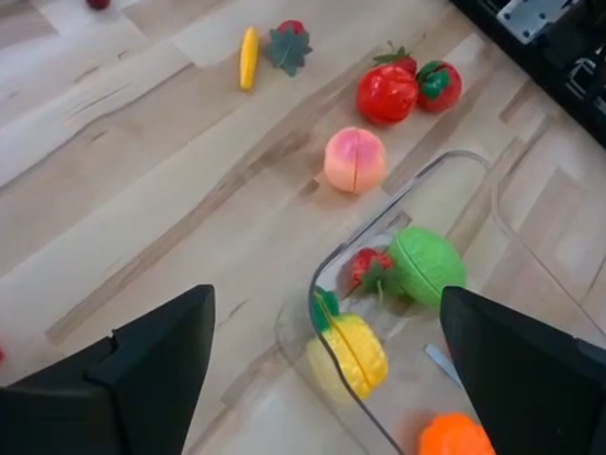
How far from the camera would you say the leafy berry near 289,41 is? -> 36.2 cm
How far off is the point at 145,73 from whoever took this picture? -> 33.2 cm
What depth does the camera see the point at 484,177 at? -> 41.6 cm
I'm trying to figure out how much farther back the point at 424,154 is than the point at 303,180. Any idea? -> 5.5 cm
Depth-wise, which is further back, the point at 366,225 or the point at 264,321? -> the point at 366,225
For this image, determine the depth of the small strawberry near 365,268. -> 31.3 cm
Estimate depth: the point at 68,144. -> 29.2 cm
